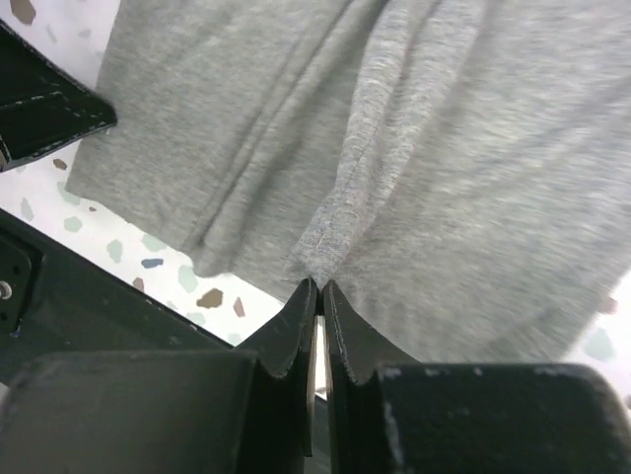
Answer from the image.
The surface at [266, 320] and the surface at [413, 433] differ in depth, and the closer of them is the surface at [413, 433].
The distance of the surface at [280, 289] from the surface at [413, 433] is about 20.9 centimetres.
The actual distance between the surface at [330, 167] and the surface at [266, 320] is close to 10.4 centimetres.
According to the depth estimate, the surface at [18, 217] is 26.6 centimetres from the camera.
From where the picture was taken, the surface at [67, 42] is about 23.1 centimetres away.
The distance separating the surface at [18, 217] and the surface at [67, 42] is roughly 12.3 centimetres.
